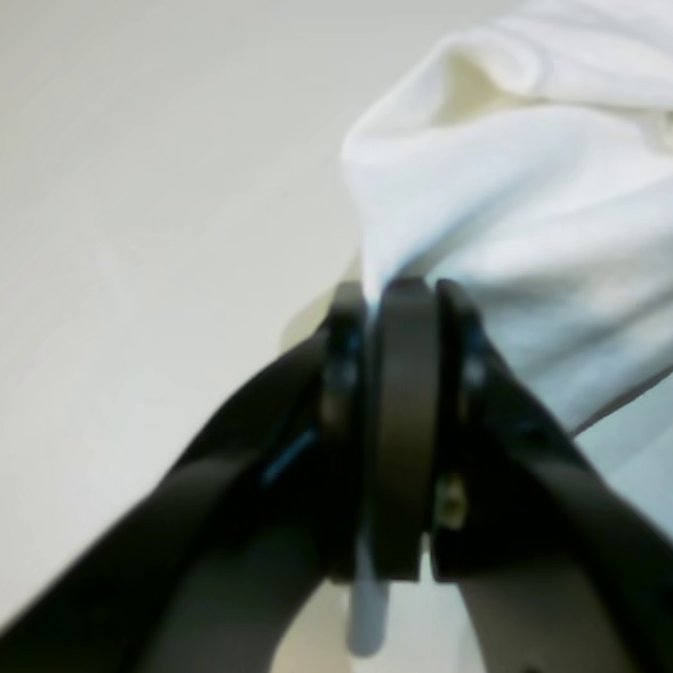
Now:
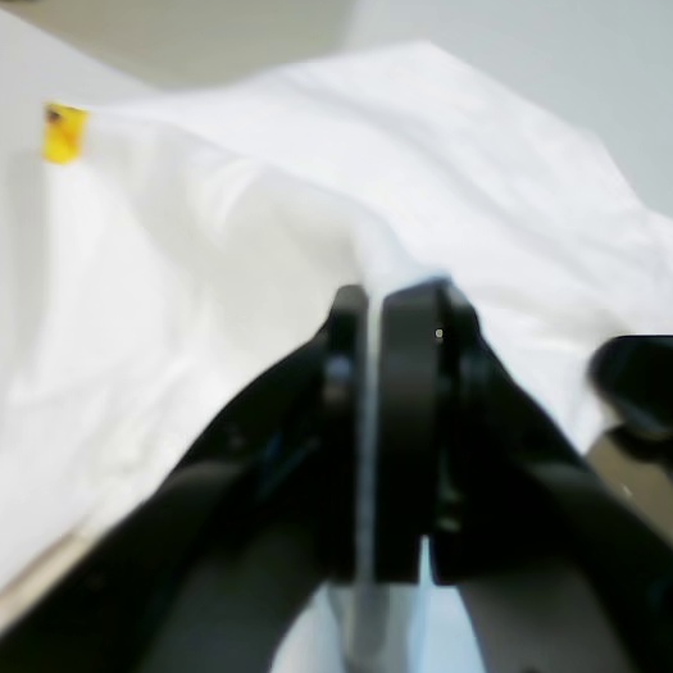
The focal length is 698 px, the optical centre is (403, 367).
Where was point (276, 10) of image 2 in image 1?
out of view
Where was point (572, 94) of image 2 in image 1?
out of view
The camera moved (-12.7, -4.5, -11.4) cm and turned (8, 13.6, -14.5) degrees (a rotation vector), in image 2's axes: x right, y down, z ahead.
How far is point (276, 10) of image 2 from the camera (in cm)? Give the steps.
In image 1: out of view, so can't triangulate
Estimated depth ~ 37.1 cm
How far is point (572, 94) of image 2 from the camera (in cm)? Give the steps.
In image 1: out of view, so can't triangulate
Estimated depth ~ 41.8 cm
